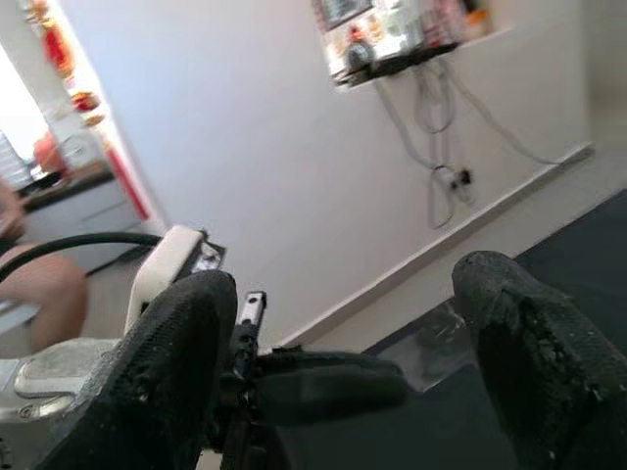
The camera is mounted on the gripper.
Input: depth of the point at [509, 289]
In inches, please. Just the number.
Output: 3.0
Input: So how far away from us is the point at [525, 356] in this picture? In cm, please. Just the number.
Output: 7.1
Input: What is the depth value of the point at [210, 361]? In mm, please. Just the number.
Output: 81
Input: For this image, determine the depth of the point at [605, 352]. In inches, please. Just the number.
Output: 2.4
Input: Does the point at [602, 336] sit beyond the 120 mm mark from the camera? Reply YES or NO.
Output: NO
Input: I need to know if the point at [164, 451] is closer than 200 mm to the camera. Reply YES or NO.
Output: YES
